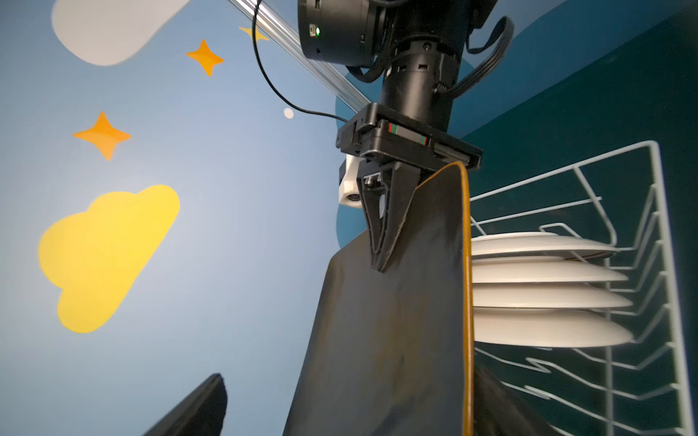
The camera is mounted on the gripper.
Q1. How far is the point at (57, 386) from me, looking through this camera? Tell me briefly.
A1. 346 millimetres from the camera.

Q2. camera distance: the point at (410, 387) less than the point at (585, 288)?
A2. Yes

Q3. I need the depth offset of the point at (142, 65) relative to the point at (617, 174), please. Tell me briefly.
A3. It's 124 millimetres farther away.

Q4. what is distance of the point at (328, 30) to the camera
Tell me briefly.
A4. I'd estimate 177 millimetres.

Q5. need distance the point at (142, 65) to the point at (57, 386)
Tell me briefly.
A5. 516 millimetres or so.

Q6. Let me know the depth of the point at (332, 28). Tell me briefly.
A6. 174 millimetres from the camera.

